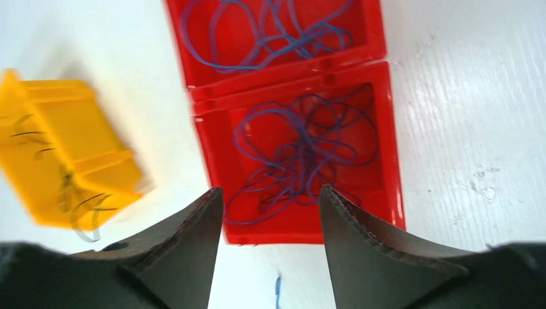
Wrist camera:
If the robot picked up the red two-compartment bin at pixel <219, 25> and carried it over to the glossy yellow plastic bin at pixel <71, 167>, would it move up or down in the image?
down

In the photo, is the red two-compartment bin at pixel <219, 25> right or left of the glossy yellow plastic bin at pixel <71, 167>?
right

